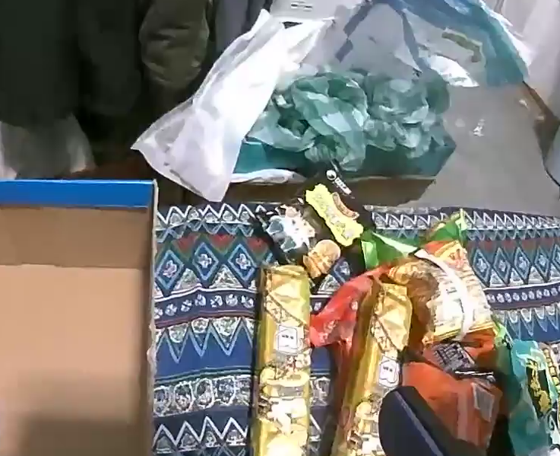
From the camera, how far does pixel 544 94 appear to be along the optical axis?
5.384 ft

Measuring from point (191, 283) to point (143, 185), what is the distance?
4.16 inches

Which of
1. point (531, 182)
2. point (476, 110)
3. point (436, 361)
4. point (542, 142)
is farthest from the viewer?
point (542, 142)

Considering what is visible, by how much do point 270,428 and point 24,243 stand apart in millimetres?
252

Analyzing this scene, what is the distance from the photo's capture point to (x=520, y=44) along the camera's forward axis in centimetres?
47.1

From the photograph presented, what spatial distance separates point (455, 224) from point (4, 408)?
1.453ft

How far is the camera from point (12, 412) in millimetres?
295

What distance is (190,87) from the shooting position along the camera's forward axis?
0.567 meters

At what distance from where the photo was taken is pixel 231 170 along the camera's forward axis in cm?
55.1

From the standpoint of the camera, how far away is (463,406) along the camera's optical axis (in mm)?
295

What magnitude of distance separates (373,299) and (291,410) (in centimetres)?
10.9

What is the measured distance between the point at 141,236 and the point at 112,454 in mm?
175

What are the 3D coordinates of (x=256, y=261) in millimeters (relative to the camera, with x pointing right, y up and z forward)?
(-21, -31, 428)

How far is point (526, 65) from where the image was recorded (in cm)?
46.4

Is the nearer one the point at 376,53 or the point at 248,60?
the point at 248,60

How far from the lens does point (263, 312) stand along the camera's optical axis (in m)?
0.365

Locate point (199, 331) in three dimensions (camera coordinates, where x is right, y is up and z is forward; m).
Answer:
(-0.063, -0.082, 0.361)

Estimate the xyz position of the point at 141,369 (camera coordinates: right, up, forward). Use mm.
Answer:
(-108, -113, 346)

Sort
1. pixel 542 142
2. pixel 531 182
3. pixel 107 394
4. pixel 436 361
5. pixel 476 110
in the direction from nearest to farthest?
pixel 107 394 → pixel 436 361 → pixel 476 110 → pixel 531 182 → pixel 542 142

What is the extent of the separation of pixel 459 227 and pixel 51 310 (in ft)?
1.300

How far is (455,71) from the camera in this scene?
535mm

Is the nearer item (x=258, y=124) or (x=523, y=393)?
(x=523, y=393)
